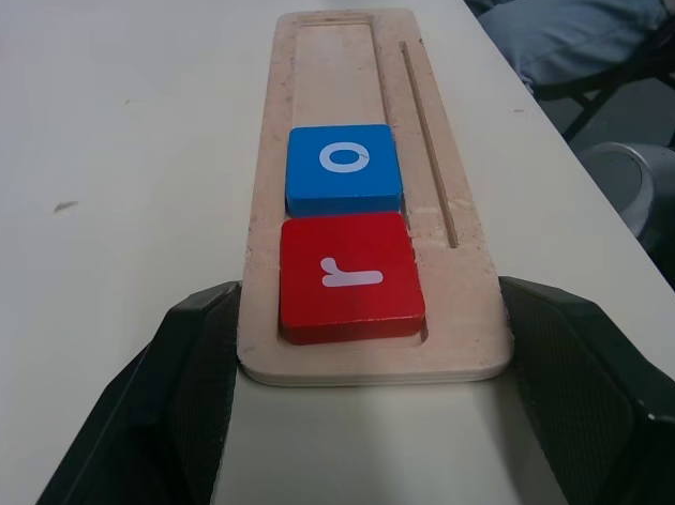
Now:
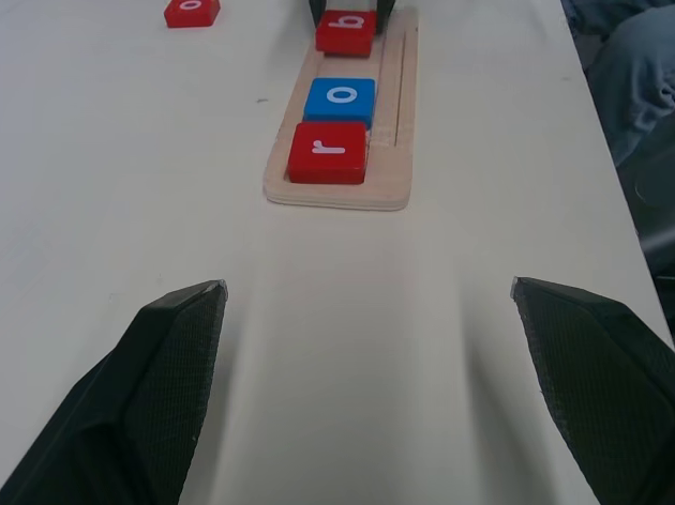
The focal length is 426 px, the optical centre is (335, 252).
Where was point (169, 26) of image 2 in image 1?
out of view
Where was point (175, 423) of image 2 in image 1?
on the gripper
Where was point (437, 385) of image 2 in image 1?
out of view
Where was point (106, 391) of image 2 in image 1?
on the gripper
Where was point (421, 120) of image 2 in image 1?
hidden
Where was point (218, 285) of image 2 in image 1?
on the gripper
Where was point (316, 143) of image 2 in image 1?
moved
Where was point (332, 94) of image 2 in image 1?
moved
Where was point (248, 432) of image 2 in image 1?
out of view
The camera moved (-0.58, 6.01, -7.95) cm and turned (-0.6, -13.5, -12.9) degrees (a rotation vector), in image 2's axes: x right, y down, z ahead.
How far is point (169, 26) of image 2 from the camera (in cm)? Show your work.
Same point in image 1: out of view, so can't triangulate
Depth ≈ 27.3 cm
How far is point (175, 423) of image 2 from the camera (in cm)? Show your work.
Same point in image 1: it moves with the camera, so can't triangulate
Depth ≈ 7.2 cm
